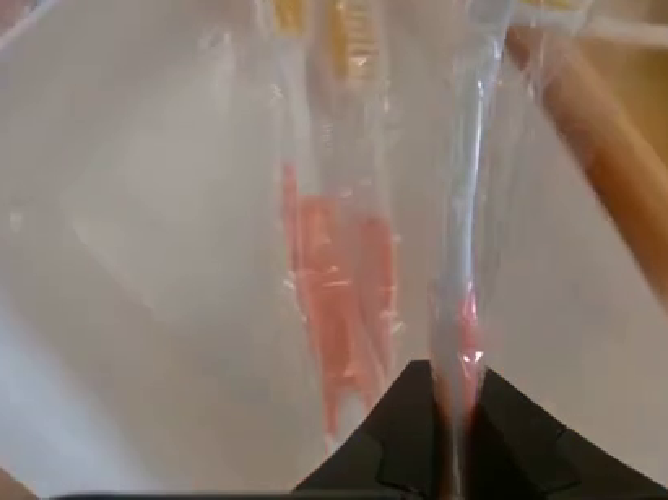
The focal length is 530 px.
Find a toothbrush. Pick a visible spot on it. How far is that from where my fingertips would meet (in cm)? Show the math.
Where the fingertips would meet: at (451, 376), depth ≈ 11.0 cm
Toothbrush: at (325, 286), depth ≈ 18.5 cm
Ahead = object depth - fingertip depth = 18.5 - 11.0 = 7.5 cm
Right of the fingertips ≈ -3.7 cm
Down from the fingertips ≈ -1.8 cm
Total distance = √(ahead² + right² + down²) = √(7.5² + (-3.7)² + (-1.8)²) = 8.6 cm
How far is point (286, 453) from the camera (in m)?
0.202
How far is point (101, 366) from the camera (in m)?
0.186
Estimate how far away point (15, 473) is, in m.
0.192
